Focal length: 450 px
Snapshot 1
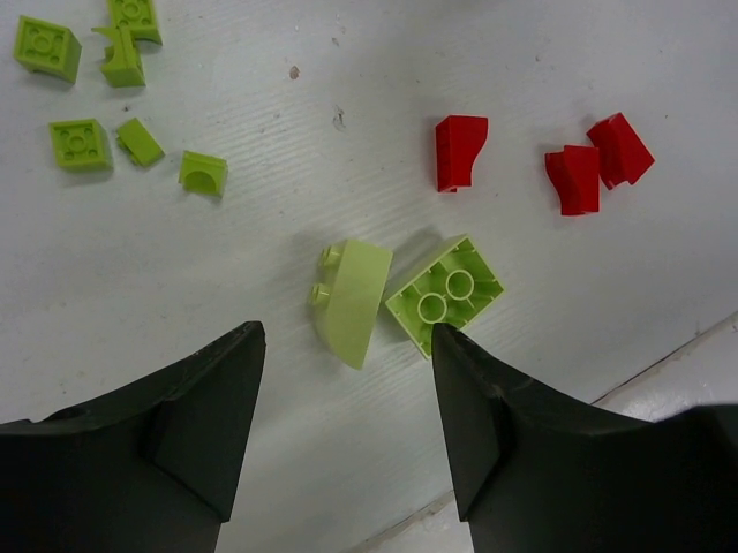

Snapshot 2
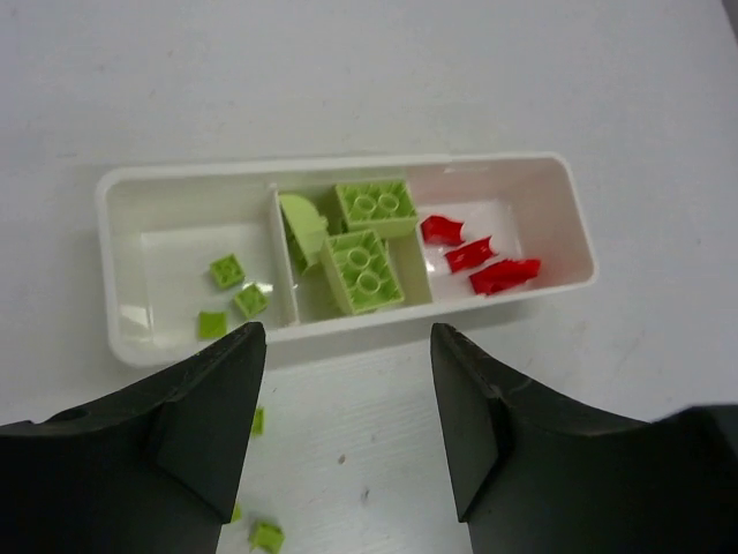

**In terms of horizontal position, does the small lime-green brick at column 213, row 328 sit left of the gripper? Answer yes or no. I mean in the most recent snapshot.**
Yes

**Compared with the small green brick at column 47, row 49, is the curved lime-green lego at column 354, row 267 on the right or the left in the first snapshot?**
Right

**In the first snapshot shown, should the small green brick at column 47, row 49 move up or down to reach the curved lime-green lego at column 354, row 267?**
Down

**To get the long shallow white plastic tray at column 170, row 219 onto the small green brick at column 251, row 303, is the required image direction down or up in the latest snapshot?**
Down

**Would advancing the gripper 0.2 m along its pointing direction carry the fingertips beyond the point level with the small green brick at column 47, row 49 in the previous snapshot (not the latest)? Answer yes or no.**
Yes

